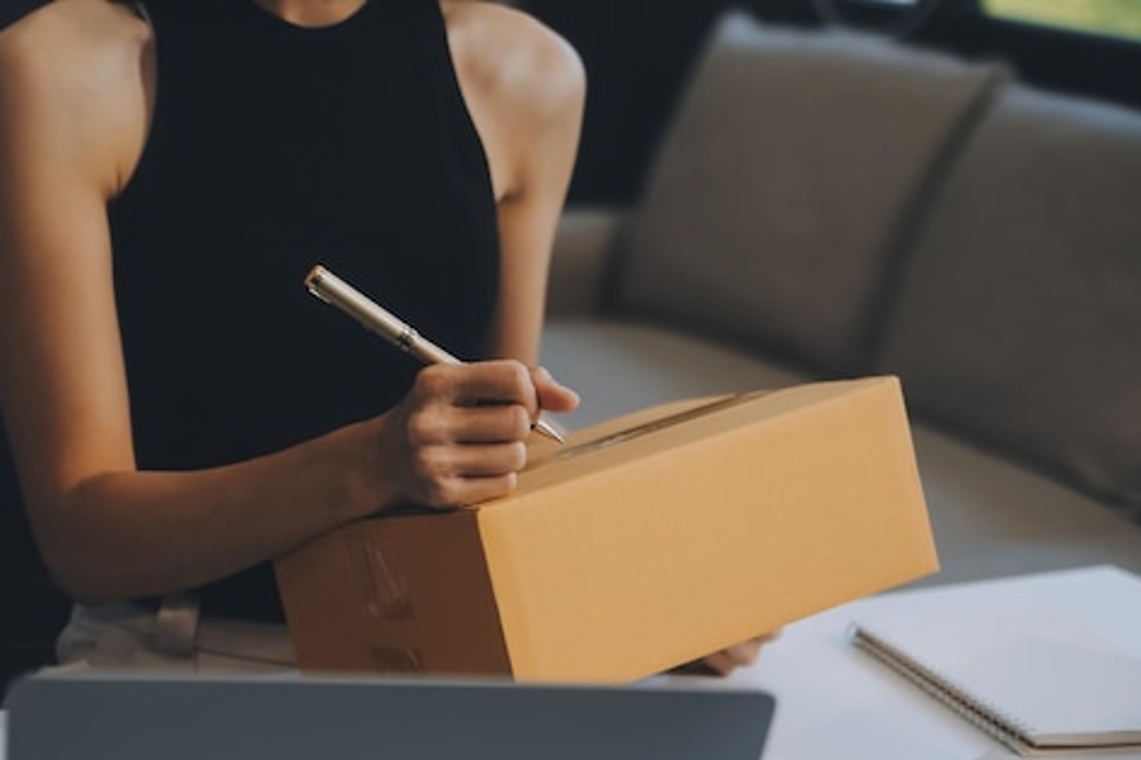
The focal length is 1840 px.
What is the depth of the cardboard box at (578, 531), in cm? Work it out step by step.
Endpoints: (290, 639), (921, 476)
True size ≈ 37.9 cm
Size in the image = √((921 - 290)² + (639 - 476)²) = 652 px
Depth = focal length · true size / size in the image = 1840 · 37.9 / 652 = 107.0 cm
